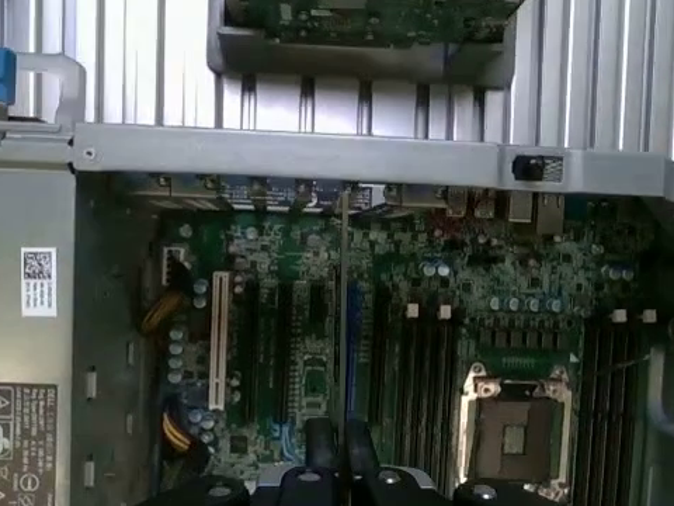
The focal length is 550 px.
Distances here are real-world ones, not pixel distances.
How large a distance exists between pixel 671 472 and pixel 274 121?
345 millimetres

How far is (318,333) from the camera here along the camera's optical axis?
355mm

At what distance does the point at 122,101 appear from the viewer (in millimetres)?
351

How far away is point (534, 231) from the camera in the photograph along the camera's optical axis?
0.346 meters

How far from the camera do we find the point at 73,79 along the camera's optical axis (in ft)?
0.733

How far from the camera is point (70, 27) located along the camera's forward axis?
1.141 feet

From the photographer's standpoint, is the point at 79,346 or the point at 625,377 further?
the point at 625,377

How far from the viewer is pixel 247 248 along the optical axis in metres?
0.350

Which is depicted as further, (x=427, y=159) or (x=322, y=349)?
(x=322, y=349)

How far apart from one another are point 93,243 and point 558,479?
33.3cm

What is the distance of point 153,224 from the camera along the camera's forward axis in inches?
12.92

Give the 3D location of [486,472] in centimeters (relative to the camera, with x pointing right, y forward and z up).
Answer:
(9.9, 37.0, -14.7)

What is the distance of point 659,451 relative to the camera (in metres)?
0.378

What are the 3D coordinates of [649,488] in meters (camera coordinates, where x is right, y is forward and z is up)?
(0.211, 0.384, -0.160)

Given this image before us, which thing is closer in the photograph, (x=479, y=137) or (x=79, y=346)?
(x=79, y=346)

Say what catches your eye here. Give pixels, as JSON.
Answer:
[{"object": "ram", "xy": [346, 350]}]

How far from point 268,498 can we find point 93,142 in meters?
0.145

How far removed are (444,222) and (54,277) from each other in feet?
0.799
